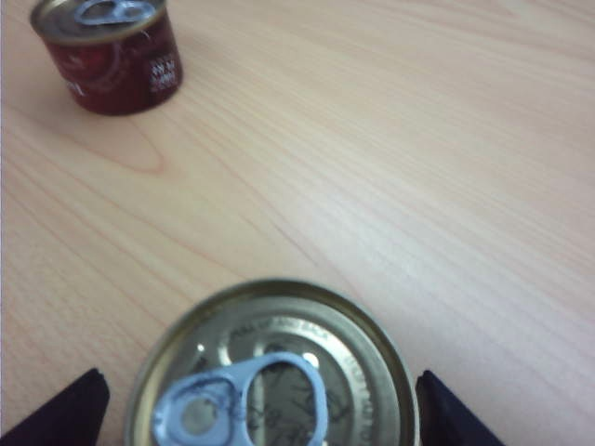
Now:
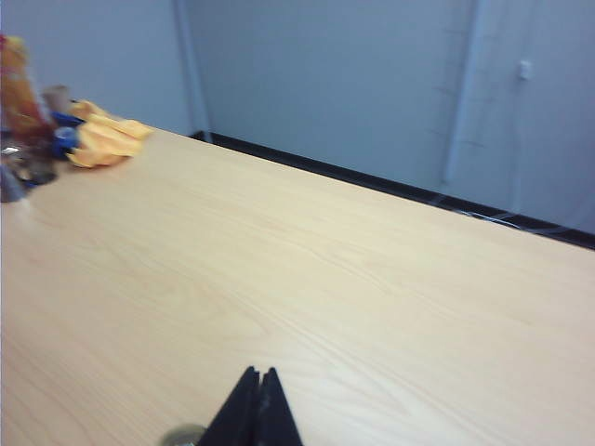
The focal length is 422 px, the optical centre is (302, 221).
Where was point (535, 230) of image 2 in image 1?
out of view
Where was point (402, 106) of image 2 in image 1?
out of view
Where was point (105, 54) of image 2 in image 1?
out of view
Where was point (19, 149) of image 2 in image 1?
out of view
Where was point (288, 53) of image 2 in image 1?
out of view
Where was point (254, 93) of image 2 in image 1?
out of view
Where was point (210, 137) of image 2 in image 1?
out of view
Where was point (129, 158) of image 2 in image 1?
out of view
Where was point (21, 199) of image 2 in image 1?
out of view
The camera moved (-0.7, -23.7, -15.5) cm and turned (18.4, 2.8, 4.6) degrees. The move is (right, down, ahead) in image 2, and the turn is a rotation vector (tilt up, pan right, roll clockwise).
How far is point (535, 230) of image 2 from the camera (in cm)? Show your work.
Match in image 1: out of view, so can't triangulate
Estimated depth ≈ 194.1 cm
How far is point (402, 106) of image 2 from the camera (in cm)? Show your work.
Match in image 1: out of view, so can't triangulate
Estimated depth ≈ 201.7 cm
